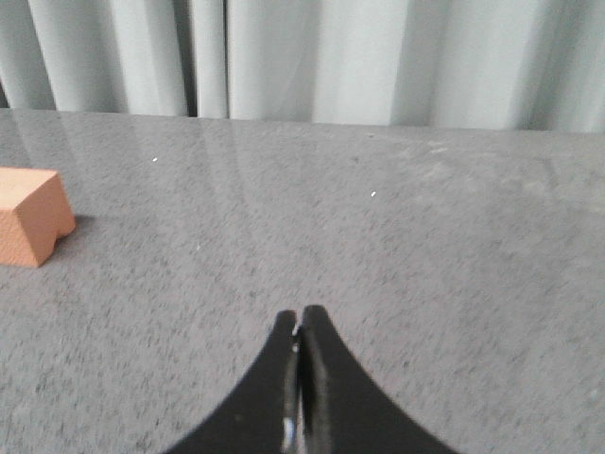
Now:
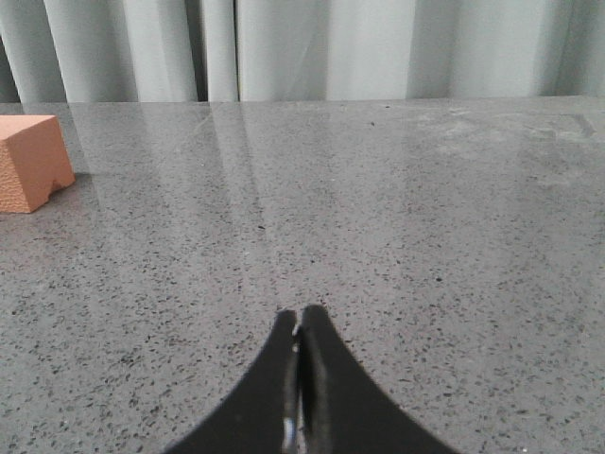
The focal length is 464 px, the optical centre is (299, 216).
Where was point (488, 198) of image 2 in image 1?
[455, 266]
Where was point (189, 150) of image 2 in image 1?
[182, 188]
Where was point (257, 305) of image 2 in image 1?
hidden
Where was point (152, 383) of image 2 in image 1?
out of view
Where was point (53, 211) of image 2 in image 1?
[59, 266]
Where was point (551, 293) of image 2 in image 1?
[497, 386]
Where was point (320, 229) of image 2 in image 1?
[305, 300]
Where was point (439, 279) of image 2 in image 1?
[405, 366]
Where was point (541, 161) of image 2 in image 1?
[506, 220]
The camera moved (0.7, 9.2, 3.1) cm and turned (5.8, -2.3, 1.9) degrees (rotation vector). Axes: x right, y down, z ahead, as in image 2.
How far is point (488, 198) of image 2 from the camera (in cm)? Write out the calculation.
In image 1: (455, 266)
Lens distortion: small
With the camera's turn undone = (455, 266) rotated by (-5.8, 2.3, -1.9) degrees = (481, 310)
Disparity in y = 310 - 198 = 112 px
Pixels from centre = 310 - 216 = 94 px
Depth = (focal length * move down - pixels from centre * move ahead) / disparity = (464 * 9.2 - 94 * 3.1) / 112 = (4268.8 - 291.4) / 112 = 3977.4 / 112 = 35.5 cm
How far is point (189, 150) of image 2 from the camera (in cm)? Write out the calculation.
In image 1: (182, 188)
Lens distortion: small
With the camera's turn undone = (182, 188) rotated by (-5.8, 2.3, -1.9) degrees = (202, 239)
Disparity in y = 239 - 150 = 89 px
Pixels from centre = 239 - 216 = 23 px
Depth = (focal length * move down - pixels from centre * move ahead) / disparity = (464 * 9.2 - 23 * 3.1) / 89 = (4268.8 - 71.3) / 89 = 4197.5 / 89 = 47.2 cm
